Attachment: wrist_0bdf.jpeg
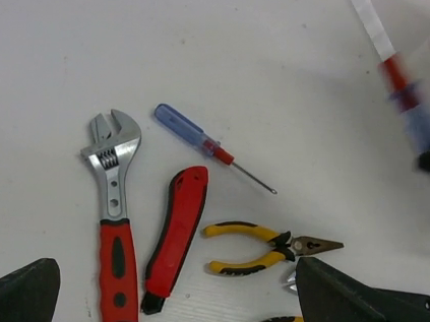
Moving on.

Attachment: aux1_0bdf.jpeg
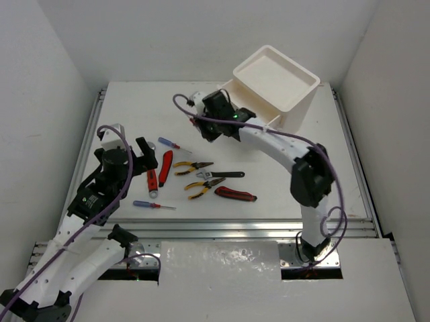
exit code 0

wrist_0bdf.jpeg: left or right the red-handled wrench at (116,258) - left
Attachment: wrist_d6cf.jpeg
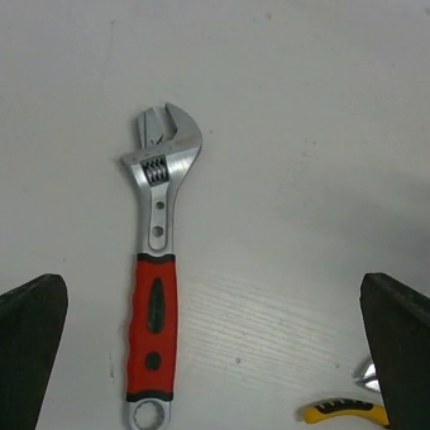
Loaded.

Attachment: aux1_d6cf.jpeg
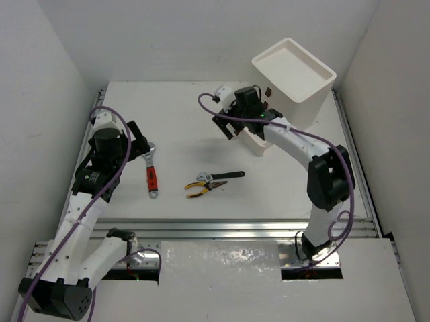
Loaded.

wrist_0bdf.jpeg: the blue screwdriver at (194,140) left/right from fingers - right: 0.9 centimeters
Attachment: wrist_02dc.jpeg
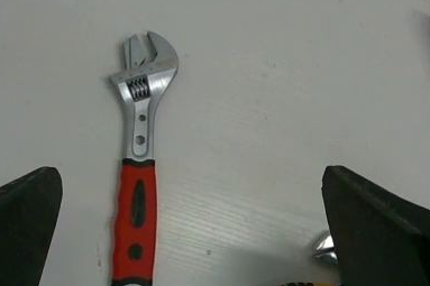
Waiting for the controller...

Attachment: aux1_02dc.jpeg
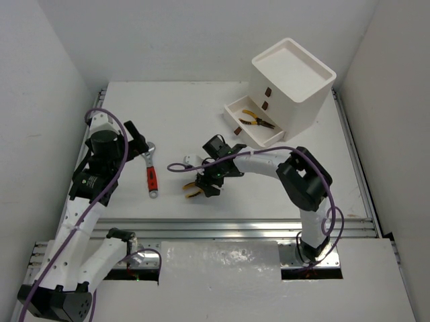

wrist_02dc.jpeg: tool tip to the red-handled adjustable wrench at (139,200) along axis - 10.6 centimeters
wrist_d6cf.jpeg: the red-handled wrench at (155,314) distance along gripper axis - 9.9 centimeters
